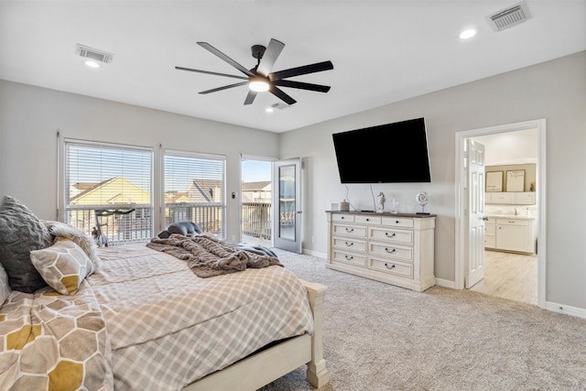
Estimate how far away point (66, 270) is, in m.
1.455
